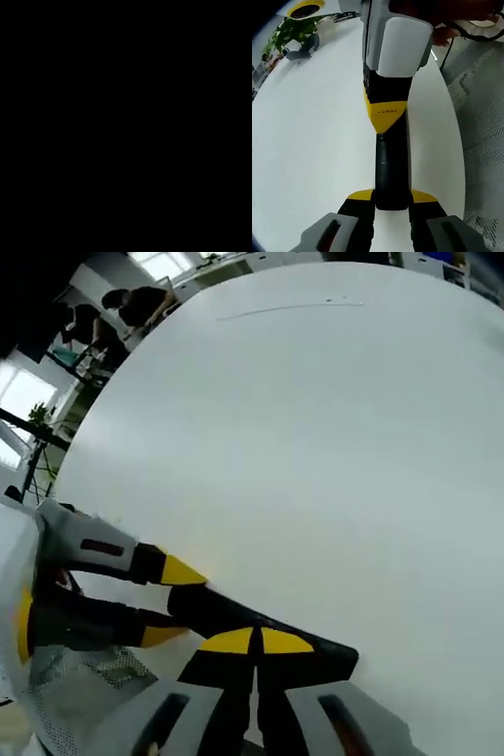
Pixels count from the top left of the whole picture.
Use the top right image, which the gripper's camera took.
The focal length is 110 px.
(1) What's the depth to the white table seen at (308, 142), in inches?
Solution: around 6.4 in
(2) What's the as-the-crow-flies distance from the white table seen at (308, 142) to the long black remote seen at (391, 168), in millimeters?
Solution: around 143 mm
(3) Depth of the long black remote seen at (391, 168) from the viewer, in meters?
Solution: around 0.120 m
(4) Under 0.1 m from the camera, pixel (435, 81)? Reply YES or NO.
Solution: NO
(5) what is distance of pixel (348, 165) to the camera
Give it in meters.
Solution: around 0.139 m
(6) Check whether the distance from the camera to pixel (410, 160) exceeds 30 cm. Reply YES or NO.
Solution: NO
